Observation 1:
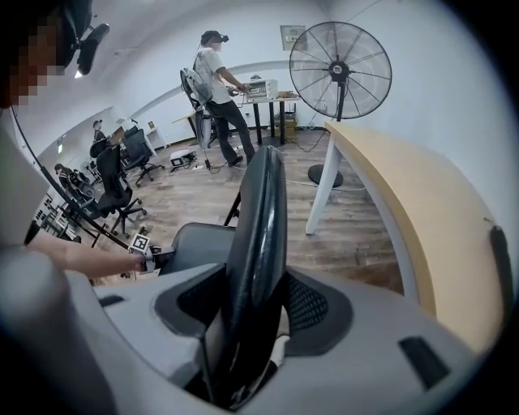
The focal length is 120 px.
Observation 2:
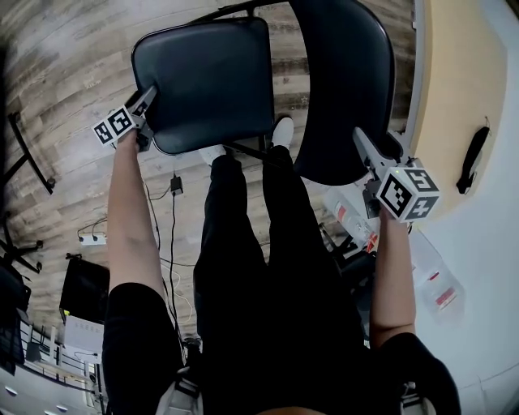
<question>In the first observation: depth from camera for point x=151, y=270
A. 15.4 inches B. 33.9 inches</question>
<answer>A</answer>
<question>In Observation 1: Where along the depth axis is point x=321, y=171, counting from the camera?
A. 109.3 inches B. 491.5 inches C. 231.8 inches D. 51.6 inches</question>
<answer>D</answer>
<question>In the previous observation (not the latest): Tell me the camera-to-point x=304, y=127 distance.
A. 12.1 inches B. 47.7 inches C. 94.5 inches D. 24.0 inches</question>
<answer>C</answer>
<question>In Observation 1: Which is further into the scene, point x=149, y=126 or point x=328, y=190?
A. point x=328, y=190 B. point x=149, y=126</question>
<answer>B</answer>
